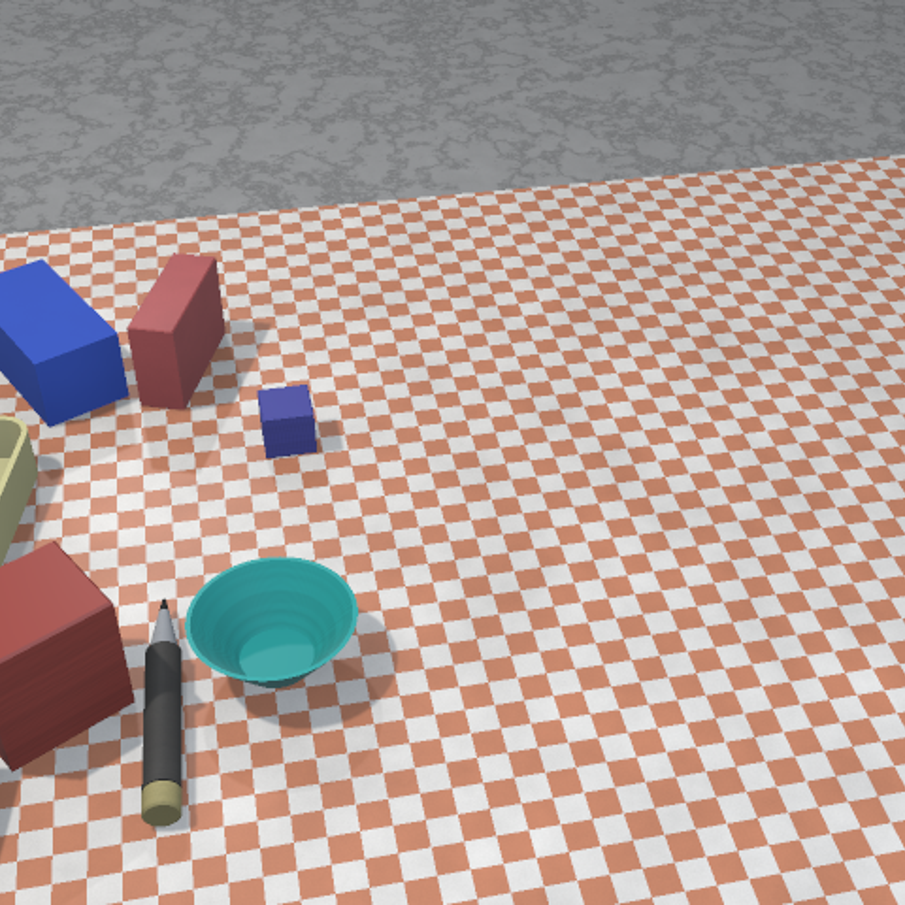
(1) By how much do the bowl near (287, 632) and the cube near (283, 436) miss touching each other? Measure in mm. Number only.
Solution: 119
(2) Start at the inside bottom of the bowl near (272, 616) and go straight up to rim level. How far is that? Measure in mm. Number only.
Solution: 29
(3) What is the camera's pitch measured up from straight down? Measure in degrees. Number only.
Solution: 50
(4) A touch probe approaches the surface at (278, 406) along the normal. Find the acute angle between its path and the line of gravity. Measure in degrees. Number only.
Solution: 0
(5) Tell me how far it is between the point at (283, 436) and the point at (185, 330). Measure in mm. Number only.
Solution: 95
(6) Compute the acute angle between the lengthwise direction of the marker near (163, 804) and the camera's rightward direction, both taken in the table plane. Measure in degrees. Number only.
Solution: 82
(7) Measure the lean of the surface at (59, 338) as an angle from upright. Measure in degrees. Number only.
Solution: 90
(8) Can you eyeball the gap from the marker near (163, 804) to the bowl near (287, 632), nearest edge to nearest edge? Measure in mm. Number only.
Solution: 16
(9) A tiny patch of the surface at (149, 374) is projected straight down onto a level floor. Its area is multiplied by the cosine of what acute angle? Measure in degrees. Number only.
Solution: 90
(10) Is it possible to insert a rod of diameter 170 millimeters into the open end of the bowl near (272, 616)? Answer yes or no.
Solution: No.
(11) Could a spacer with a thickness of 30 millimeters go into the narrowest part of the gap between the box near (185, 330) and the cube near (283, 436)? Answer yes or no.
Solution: Yes.
